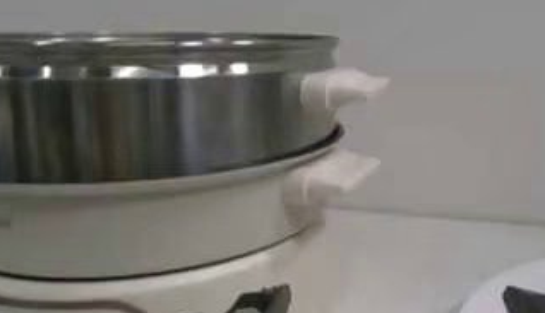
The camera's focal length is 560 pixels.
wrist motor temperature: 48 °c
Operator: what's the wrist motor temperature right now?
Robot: the wrist motor is at 48 °c.
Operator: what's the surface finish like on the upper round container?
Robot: shiny and reflective
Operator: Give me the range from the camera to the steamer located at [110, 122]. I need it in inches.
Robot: 11.6
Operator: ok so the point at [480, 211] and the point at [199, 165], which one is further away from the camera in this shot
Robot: point at [480, 211]
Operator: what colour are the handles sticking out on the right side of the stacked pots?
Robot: white
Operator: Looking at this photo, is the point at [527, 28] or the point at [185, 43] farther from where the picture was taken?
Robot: point at [527, 28]
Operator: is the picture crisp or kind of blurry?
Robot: it's a bit blurry and low-res.
